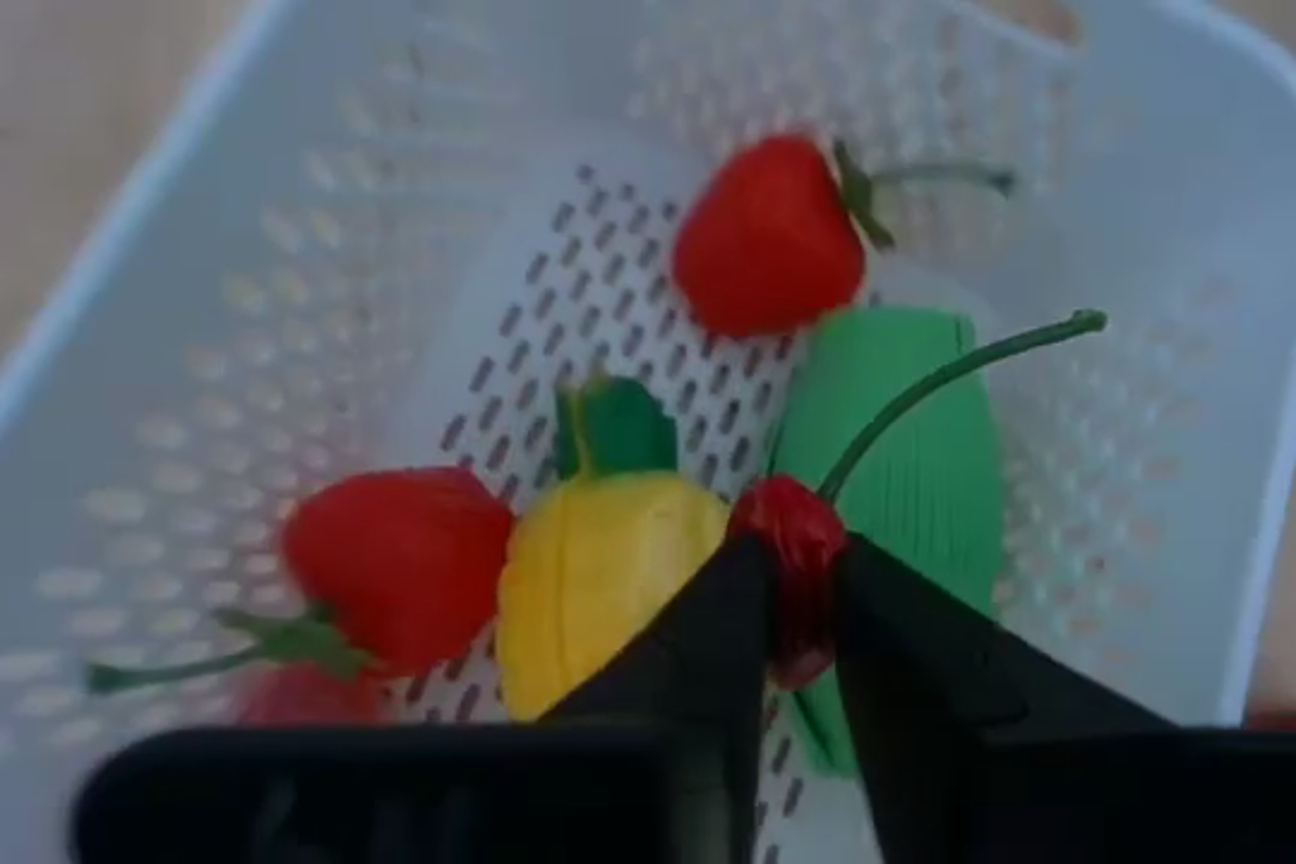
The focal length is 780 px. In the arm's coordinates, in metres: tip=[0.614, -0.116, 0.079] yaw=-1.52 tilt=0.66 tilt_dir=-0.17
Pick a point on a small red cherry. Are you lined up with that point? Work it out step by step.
Small red cherry: pixel (788, 541)
Spot straight below the gripper: (797, 575)
Offset right in the picture ~ -0.003 m
Offset up in the picture ~ 0.003 m
Picture right, in the arm's axes = (cos(yaw), sin(yaw)) = (cos(-1.52), sin(-1.52)) = (0.051, -0.999)
Picture up, in the arm's axes = (-sin(yaw), cos(yaw)) = (0.999, 0.051)
Move = offset right * picture right + offset up * picture up = -0.003 * (0.051, -0.999) + 0.003 * (0.999, 0.051) = (0.003, 0.003) m
Goal = tip + move = (0.614, -0.116) + (0.003, 0.003) = (0.617, -0.113) m
Distance to move = sqrt(0.003**2 + 0.003**2) = 0.004 m
Lined up (within 0.02 m)? 0.004 < 0.02, so yes
